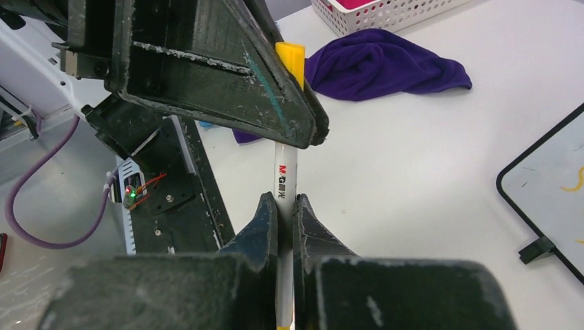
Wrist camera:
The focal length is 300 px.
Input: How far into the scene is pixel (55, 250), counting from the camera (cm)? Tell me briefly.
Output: The z-distance from the camera to pixel (55, 250) is 45 cm.
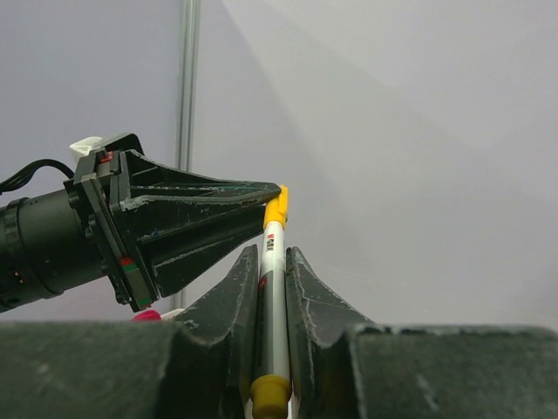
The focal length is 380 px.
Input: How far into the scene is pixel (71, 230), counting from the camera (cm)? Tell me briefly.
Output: The z-distance from the camera to pixel (71, 230) is 20 cm.
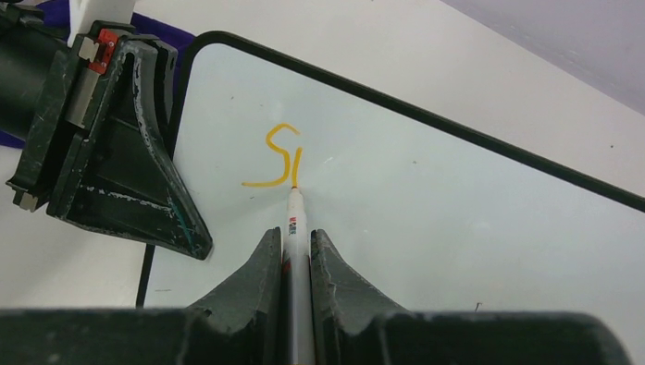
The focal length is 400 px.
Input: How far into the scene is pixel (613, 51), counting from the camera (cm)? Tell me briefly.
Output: The z-distance from the camera to pixel (613, 51) is 50 cm.
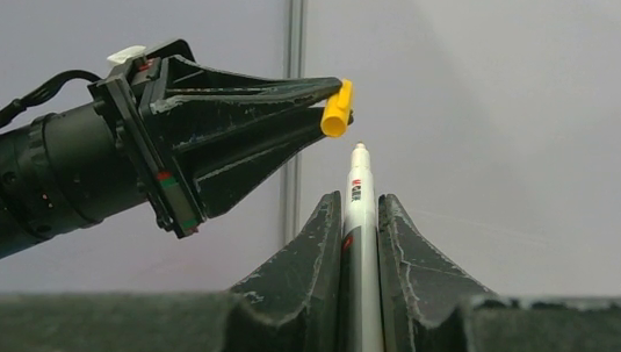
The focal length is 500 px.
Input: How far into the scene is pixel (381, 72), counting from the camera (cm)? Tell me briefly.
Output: The z-distance from the camera to pixel (381, 72) is 87 cm.
